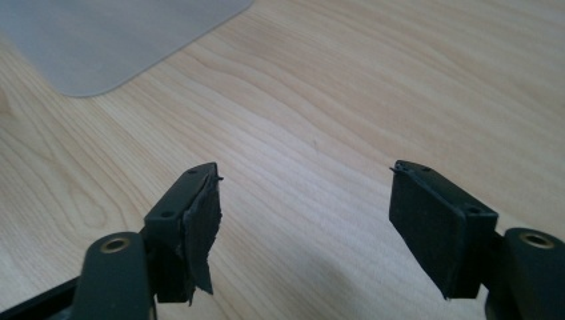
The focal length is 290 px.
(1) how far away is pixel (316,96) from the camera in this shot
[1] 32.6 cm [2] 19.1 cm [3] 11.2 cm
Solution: [2] 19.1 cm
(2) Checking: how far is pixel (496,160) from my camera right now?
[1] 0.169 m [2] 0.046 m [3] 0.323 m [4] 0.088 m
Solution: [1] 0.169 m
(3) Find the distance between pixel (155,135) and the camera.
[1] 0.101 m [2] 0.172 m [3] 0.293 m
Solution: [2] 0.172 m
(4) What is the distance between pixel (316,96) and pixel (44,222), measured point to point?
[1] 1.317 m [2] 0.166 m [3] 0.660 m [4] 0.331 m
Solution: [2] 0.166 m
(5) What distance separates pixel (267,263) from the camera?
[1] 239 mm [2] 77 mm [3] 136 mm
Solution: [3] 136 mm
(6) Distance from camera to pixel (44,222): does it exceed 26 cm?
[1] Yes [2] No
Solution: [2] No
